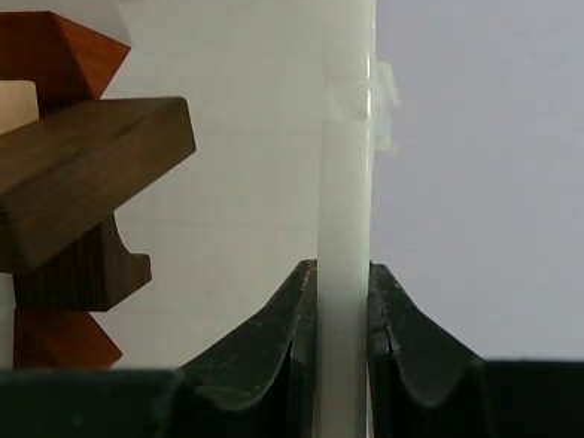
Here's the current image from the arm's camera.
Straight-line distance, point (x=511, y=87) to the white plastic tray at pixel (x=346, y=63) in cm? Answer in a sentence.
=> The distance is about 59.9 centimeters.
How far are point (x=251, y=103) and point (x=48, y=118) from each other in cm? Tell me briefly.
=> 5.3 centimeters
Compare the white plastic tray at pixel (x=346, y=63) with point (x=48, y=118): which one is closer to the camera? Answer in a sentence.
=> The white plastic tray at pixel (x=346, y=63) is nearer the lens.
